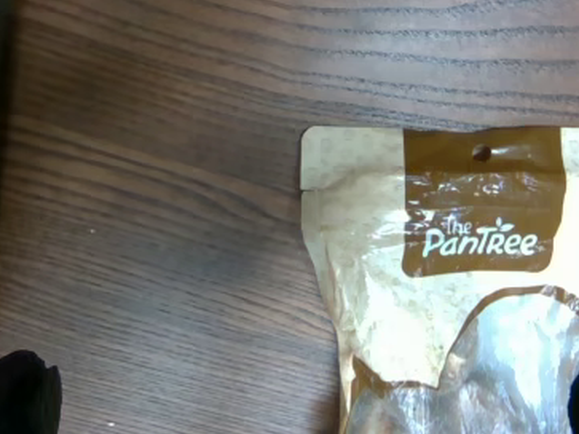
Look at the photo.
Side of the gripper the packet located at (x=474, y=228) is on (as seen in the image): right
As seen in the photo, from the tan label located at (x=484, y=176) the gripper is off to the left.
